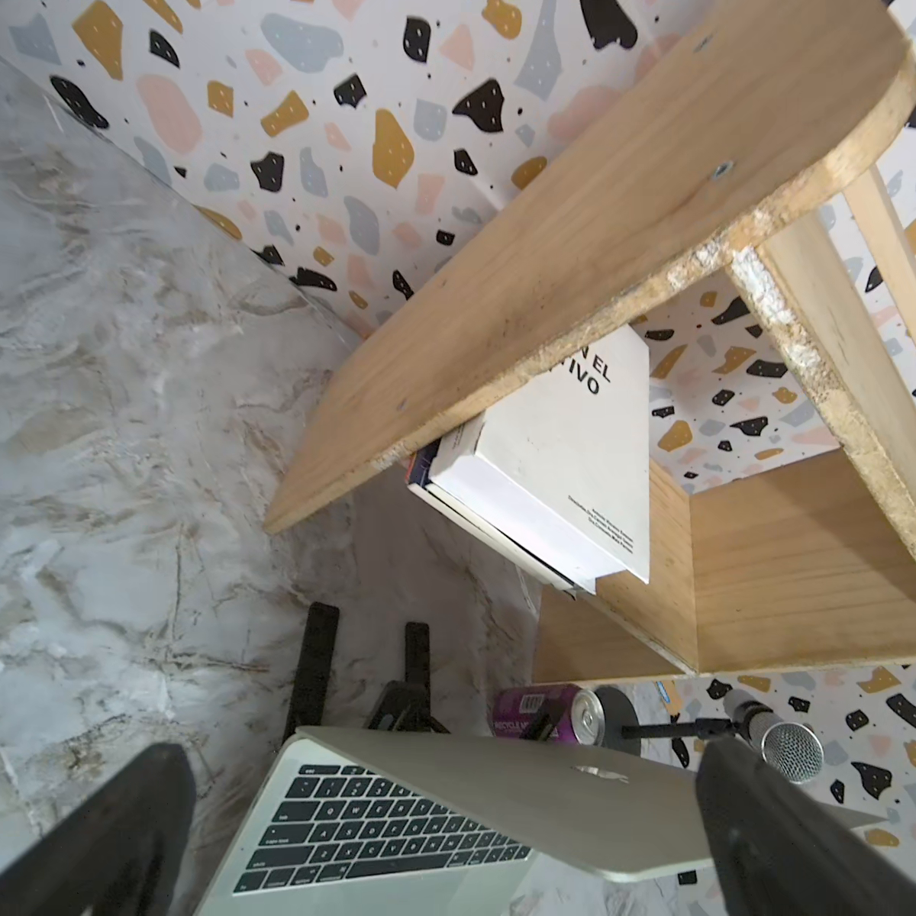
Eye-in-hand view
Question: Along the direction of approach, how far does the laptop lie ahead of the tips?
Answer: Approximately 16.0cm.

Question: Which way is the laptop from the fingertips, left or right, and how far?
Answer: Just about 4.6cm to the left.

